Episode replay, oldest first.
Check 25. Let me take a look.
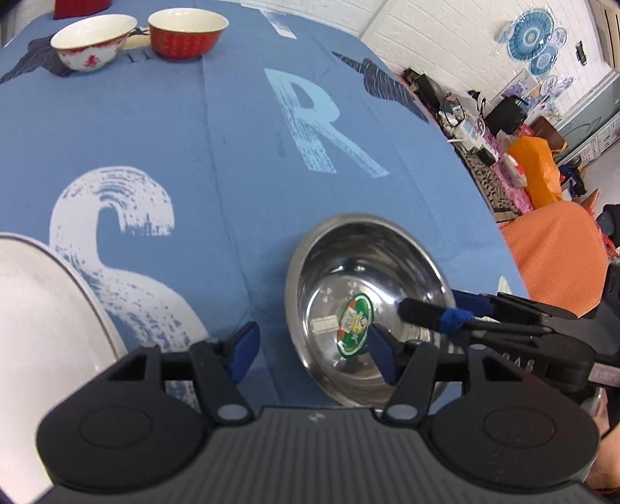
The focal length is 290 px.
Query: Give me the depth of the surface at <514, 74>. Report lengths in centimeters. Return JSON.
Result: {"answer_cm": 92.6}
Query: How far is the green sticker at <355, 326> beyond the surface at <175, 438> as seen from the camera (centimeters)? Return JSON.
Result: {"answer_cm": 15.1}
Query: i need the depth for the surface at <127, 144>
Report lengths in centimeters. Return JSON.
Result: {"answer_cm": 19.8}
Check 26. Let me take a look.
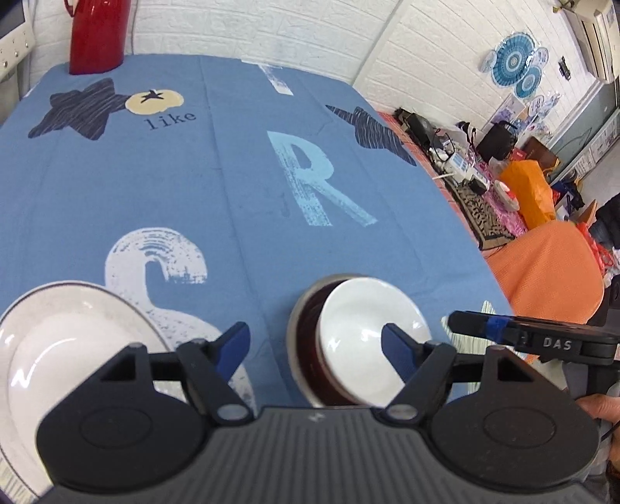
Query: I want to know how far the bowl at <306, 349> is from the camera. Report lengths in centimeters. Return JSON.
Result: {"answer_cm": 20.6}
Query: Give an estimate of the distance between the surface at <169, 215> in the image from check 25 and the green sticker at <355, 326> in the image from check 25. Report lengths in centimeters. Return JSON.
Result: {"answer_cm": 15.8}
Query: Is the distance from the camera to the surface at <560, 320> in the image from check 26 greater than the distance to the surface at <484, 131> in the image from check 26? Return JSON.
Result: {"answer": false}
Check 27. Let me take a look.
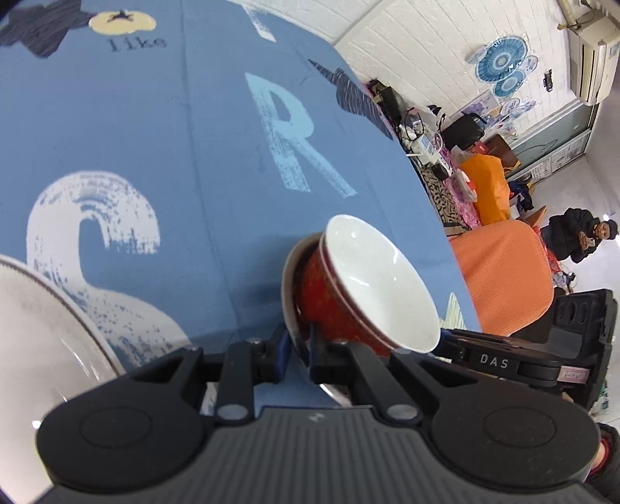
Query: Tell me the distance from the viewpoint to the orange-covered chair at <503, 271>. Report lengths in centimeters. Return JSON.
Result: {"answer_cm": 81.2}
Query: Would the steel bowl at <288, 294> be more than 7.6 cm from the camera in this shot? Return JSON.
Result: {"answer": true}
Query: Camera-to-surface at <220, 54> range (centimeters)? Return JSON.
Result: {"answer_cm": 31.7}
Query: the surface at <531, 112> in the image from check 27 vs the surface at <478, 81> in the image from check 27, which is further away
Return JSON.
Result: {"answer": "surface at <531, 112> in the image from check 27"}
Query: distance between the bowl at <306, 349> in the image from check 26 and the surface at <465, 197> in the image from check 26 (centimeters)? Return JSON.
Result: {"answer_cm": 84.5}
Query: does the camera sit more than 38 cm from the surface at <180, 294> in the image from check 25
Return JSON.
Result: {"answer": false}
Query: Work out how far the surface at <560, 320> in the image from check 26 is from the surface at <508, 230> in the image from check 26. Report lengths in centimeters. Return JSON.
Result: {"answer_cm": 38.5}
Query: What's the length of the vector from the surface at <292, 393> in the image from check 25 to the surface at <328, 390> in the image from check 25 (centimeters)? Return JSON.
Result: {"answer_cm": 5.0}
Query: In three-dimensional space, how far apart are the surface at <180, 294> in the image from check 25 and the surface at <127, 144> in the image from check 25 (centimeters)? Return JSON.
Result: {"answer_cm": 14.9}
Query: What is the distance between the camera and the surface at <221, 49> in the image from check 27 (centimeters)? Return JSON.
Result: {"answer_cm": 32.3}
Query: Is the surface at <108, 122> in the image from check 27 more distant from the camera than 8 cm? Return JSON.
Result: {"answer": true}
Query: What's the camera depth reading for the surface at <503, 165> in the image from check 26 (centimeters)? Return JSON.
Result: {"answer_cm": 115.9}
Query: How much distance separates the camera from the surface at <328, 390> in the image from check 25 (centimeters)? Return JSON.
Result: {"answer_cm": 13.9}
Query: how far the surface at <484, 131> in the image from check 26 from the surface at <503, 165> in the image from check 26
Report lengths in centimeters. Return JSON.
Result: {"answer_cm": 24.1}
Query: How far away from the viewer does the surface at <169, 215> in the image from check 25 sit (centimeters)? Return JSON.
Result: {"answer_cm": 19.2}
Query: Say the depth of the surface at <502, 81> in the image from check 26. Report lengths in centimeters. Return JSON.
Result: {"answer_cm": 95.5}
